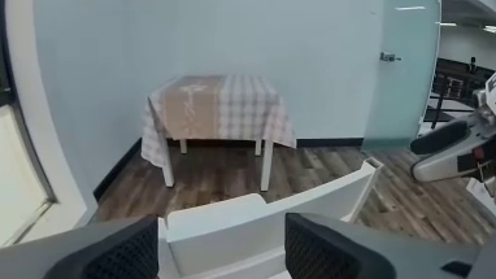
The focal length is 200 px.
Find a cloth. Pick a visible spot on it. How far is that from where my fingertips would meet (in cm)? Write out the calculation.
Where the fingertips would meet: pixel (240, 211), depth ≈ 11.0 cm
Cloth: pixel (230, 105), depth ≈ 114.0 cm
Forward = object depth − fingertip depth = 114.0 − 11.0 = 103.0 cm
Right of the fingertips ≈ 1.1 cm
Down from the fingertips ≈ -14.5 cm
Straight-line distance = √(forward² + right² + down²) = √(103.0² + 1.1² + (-14.5)²) = 104.0 cm
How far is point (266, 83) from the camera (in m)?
1.364
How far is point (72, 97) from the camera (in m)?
1.018
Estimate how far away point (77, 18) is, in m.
0.995
